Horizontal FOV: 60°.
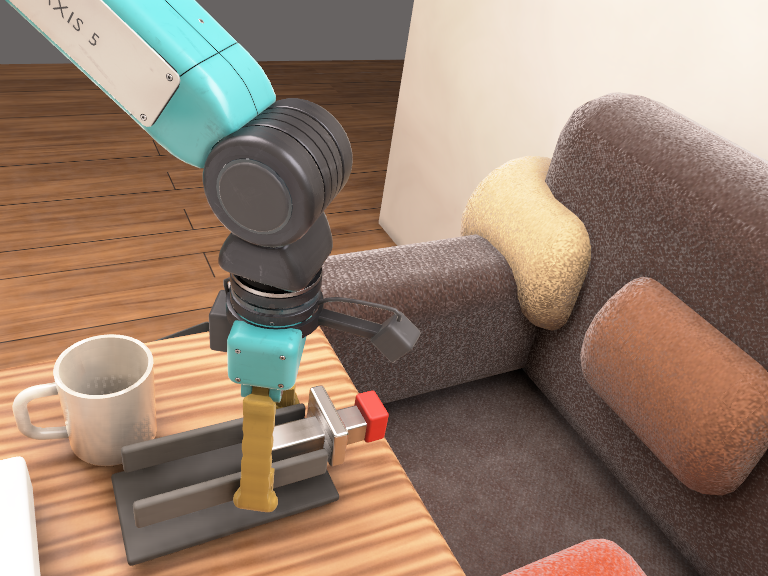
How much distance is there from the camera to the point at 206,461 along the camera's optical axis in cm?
60.4

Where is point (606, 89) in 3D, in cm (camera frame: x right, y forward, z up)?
(46.3, 139.2, 41.3)

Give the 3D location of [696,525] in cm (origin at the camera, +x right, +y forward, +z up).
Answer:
(46.9, 100.4, -35.7)

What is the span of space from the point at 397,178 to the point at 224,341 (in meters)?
1.843

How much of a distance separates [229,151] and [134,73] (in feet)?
0.223

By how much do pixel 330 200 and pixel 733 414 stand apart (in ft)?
2.253

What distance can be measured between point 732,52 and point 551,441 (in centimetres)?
74.5

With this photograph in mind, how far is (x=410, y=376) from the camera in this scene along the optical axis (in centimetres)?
118.5

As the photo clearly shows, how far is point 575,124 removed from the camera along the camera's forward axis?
1.125 metres

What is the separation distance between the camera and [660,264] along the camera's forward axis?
98.8 cm

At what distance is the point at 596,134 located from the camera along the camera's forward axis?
1080 mm

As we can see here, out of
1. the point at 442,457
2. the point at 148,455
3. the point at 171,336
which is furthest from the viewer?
the point at 171,336

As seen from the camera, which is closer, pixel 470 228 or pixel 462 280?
pixel 462 280

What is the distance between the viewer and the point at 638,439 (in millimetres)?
1083

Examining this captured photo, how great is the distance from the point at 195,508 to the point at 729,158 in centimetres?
84.8

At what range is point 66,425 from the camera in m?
0.587

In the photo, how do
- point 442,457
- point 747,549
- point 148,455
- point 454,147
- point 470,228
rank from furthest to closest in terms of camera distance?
point 454,147
point 470,228
point 442,457
point 747,549
point 148,455

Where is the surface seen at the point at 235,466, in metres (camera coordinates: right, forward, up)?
(-0.134, 0.605, -0.161)

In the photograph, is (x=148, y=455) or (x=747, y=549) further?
(x=747, y=549)

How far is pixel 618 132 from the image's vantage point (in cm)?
105.8

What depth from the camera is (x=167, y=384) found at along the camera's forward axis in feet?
2.274

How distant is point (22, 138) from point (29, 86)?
535mm

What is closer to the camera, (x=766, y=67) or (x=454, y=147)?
(x=766, y=67)
